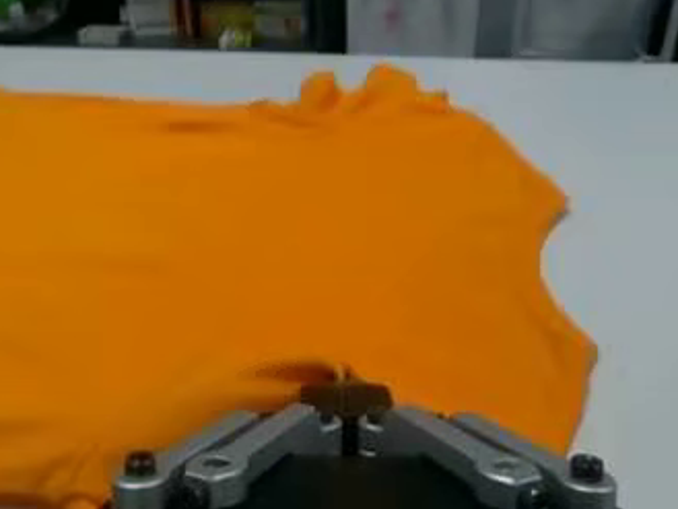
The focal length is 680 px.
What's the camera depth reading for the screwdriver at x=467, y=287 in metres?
not in view
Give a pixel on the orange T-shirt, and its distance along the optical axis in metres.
x=159, y=291, 0.392 metres
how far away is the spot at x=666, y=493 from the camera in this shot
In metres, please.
0.285
